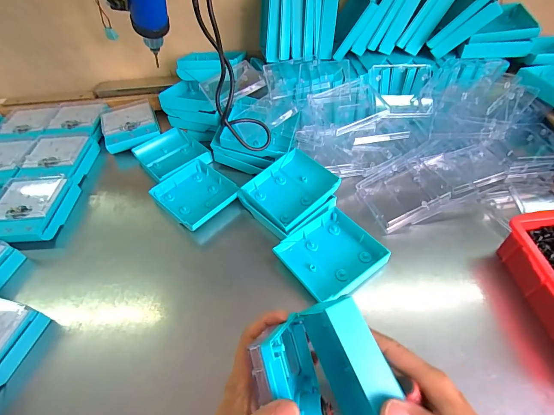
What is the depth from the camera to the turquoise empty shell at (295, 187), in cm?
46.8
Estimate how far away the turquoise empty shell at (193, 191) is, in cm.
50.0
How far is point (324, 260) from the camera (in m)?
0.398
